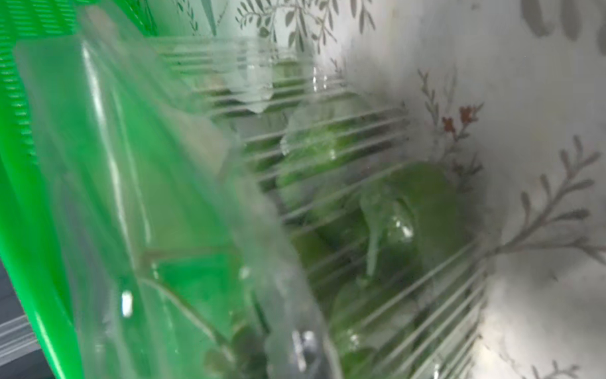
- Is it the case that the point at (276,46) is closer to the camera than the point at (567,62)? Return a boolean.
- False
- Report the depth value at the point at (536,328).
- 3.8 inches
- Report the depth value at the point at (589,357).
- 3.3 inches
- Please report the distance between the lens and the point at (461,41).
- 3.6 inches
